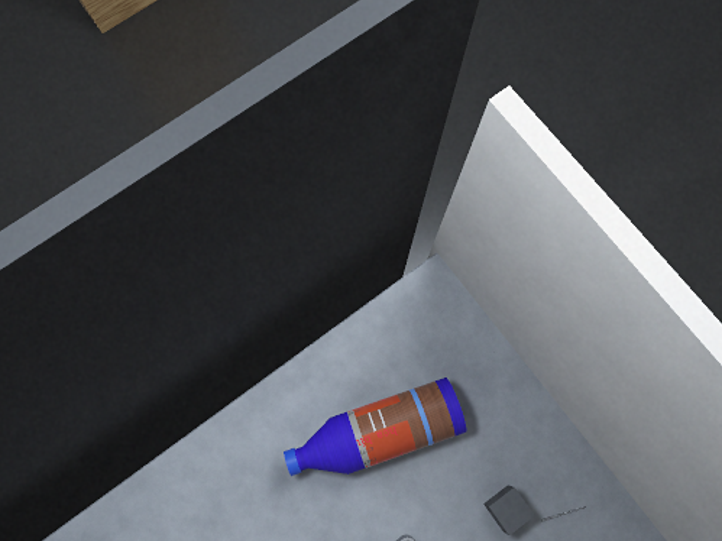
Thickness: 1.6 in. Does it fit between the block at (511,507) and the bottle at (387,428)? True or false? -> true
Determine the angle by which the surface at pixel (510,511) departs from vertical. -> 90°
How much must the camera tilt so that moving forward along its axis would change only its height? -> 13°
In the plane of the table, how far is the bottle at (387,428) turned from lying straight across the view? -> 19°
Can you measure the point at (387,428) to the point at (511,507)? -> 6.8 in
